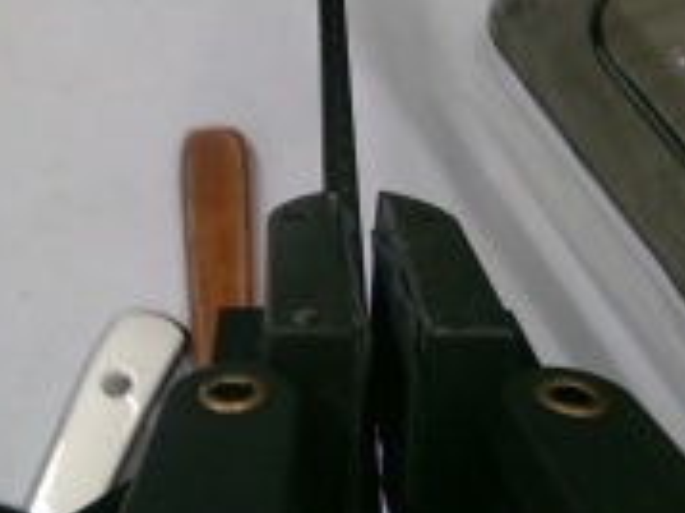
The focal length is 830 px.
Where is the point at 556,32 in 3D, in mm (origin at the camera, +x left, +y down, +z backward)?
(-47, -50, -187)

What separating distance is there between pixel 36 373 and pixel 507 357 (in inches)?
5.08

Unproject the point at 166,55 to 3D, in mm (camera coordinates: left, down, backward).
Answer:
(46, -53, -212)

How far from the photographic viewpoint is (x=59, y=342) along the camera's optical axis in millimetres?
177

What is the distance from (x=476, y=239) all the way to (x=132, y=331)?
7.9 cm

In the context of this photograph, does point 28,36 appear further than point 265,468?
Yes

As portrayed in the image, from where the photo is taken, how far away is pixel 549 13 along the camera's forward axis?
18.7 cm

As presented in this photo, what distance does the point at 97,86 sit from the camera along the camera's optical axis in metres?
0.207

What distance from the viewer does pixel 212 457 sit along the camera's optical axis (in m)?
0.062

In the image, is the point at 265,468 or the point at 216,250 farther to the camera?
the point at 216,250

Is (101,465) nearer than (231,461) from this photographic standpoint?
No

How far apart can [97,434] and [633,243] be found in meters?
0.123

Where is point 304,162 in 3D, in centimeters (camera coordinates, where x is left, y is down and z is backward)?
(1.0, -2.3, -20.0)

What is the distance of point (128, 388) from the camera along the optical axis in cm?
16.4

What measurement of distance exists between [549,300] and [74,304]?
4.10 inches

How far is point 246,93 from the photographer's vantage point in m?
0.208

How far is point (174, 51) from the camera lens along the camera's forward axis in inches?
8.38

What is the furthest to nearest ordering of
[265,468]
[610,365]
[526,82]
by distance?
[526,82]
[610,365]
[265,468]

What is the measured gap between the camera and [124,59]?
21.1cm

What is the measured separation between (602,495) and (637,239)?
14.4 cm

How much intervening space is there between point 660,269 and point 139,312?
0.378 ft

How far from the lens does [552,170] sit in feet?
0.659

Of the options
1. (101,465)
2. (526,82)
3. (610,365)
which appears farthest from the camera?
(526,82)
